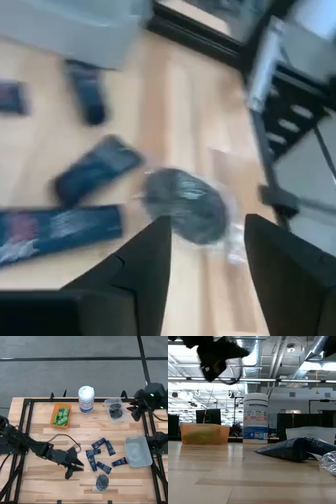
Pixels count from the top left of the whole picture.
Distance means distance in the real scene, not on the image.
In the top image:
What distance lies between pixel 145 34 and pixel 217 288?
39.8 centimetres

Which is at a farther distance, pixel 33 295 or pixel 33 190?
pixel 33 190

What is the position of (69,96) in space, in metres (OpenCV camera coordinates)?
(-0.108, -0.079, 0.339)

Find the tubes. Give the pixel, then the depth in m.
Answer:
[48,232], 0.221 m

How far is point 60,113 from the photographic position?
1.048 ft

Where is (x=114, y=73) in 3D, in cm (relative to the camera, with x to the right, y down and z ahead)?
(-6.9, -12.3, 39.7)

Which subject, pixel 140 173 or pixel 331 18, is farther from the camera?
pixel 331 18

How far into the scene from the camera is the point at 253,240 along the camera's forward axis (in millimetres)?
95

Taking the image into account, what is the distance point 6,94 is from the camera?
0.29 m

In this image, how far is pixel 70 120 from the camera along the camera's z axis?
0.32m

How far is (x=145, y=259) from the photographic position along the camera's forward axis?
7.1 cm

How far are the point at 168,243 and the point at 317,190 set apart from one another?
80.13 inches

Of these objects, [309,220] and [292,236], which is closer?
[292,236]

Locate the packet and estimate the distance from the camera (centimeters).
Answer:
(184, 203), 30.2 centimeters

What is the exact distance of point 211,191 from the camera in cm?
32.9

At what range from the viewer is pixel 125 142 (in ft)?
1.09

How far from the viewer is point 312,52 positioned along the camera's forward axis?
10.932ft

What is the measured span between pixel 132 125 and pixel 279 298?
0.30 m

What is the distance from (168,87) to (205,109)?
61mm
